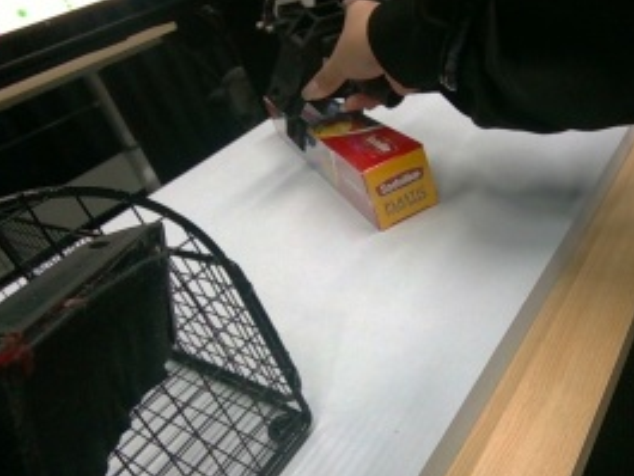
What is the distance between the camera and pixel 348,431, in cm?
24.9 centimeters, roughly.

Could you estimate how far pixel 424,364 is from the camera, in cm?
Approximately 26.7 centimeters.

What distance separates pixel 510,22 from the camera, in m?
Its depth is about 0.242 meters.

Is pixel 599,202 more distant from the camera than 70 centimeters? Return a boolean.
False

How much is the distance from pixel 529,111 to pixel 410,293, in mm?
I get 129 millimeters.

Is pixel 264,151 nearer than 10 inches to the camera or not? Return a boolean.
False

